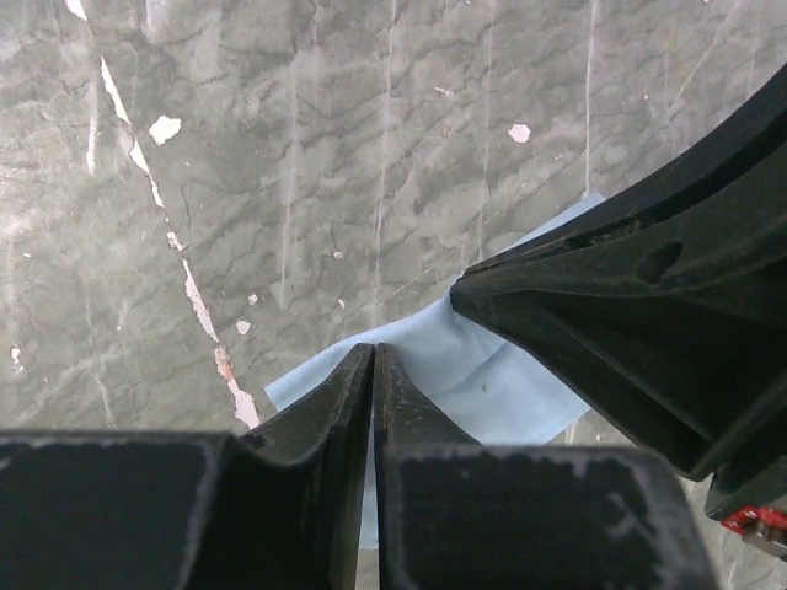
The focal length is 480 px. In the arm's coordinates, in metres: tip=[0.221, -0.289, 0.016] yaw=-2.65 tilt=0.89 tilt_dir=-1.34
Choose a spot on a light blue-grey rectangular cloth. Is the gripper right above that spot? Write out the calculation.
Light blue-grey rectangular cloth: at (482, 380)
Where the gripper would land: (389, 355)
Offset right in the picture: about 0.032 m
Offset up in the picture: about -0.009 m
Picture right, in the arm's axes = (cos(yaw), sin(yaw)) = (cos(-2.65), sin(-2.65)) = (-0.882, -0.472)
Picture up, in the arm's axes = (-sin(yaw), cos(yaw)) = (0.472, -0.882)
Move = offset right * picture right + offset up * picture up = 0.032 * (-0.882, -0.472) + (-0.009) * (0.472, -0.882) = (-0.032, -0.007) m
Target = tip + move = (0.221, -0.289) + (-0.032, -0.007) = (0.189, -0.296) m
Length of the move = sqrt((-0.032)^2 + (-0.007)^2) = 0.033 m
Lined up (within 0.02 m)? 0.033 >= 0.02, so no
